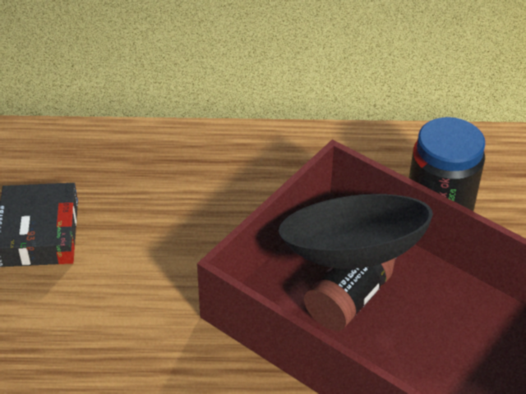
Give me the range from the camera to the box near (x=38, y=224). approximately 98.2 centimetres
What's the depth of the bowl near (x=357, y=230) in this frame? approximately 95.6 centimetres
From where this photo was taken, how far away is the bottle near (x=344, y=293)? approximately 90.5 centimetres
Tell me whether the point at (x=339, y=115) is closer to the camera than the jar near (x=449, y=159). Write 1 for yes and 0 for no. 0
Where along the depth axis is the point at (x=428, y=359), counting from the camera? approximately 90.9 centimetres
Distance from the bowl near (x=357, y=230) to the point at (x=269, y=166)? approximately 16.1 centimetres
How far does the box near (x=38, y=224) sit from the jar near (x=449, y=159)? approximately 38.7 centimetres
How far is the point at (x=27, y=258) to the bottle near (x=344, y=293)? approximately 30.0 centimetres
